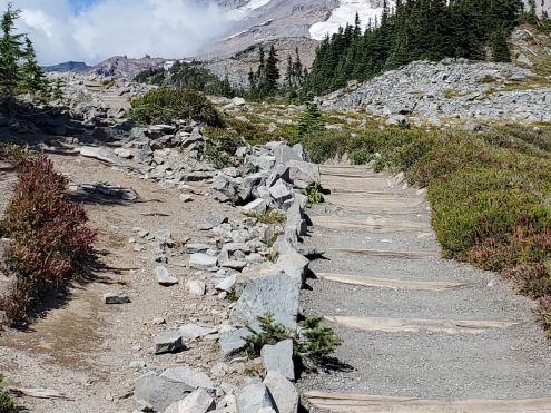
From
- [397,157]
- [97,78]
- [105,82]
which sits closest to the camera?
[397,157]

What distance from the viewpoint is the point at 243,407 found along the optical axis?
780cm

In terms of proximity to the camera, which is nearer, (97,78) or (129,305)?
(129,305)

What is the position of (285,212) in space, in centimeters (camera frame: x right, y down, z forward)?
(27, 9, 1696)

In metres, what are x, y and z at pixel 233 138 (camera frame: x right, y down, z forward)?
(-1.31, -2.28, 25.86)

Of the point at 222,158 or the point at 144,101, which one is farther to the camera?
the point at 144,101

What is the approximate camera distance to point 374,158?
79.8 ft

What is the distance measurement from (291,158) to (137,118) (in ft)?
27.8

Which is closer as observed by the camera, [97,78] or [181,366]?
[181,366]

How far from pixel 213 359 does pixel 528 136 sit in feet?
75.9

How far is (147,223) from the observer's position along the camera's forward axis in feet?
55.4

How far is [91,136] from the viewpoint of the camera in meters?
25.1

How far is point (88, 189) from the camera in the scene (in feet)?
60.9

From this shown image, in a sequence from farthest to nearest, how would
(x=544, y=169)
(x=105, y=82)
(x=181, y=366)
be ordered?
(x=105, y=82) > (x=544, y=169) > (x=181, y=366)

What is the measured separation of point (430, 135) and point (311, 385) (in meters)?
18.6

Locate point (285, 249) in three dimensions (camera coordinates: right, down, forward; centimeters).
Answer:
(22, 70, 1332)

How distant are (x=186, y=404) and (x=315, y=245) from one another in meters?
6.23

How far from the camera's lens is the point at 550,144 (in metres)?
28.2

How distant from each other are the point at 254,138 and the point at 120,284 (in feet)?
49.9

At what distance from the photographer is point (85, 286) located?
12.9 m

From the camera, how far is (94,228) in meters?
15.4

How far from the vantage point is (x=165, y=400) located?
29.1ft

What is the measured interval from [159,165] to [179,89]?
30.4 ft
